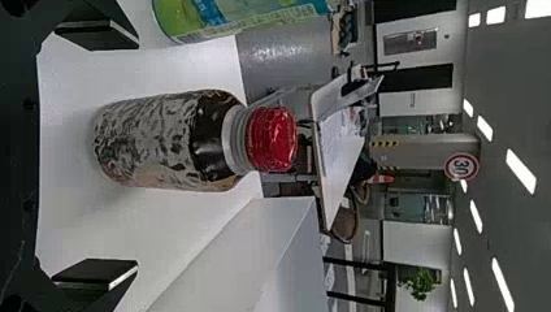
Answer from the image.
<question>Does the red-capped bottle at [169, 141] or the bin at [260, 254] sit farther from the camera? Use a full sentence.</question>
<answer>As for the red-capped bottle at [169, 141] and the bin at [260, 254], the farther away is the bin.</answer>
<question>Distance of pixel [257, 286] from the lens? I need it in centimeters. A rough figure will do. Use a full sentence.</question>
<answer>The depth of pixel [257, 286] is 23 centimeters.</answer>
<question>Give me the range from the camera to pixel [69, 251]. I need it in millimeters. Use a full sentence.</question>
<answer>Relative to the camera, pixel [69, 251] sits at a depth of 178 millimeters.</answer>
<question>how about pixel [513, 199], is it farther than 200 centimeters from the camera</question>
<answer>Yep.</answer>
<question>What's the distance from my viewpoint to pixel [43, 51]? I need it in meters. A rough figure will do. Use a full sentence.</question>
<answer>The estimated depth of pixel [43, 51] from the camera is 0.16 meters.</answer>
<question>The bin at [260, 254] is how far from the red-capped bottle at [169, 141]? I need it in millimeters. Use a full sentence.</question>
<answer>The bin at [260, 254] lies at a distance from the red-capped bottle at [169, 141] of about 165 millimeters.</answer>
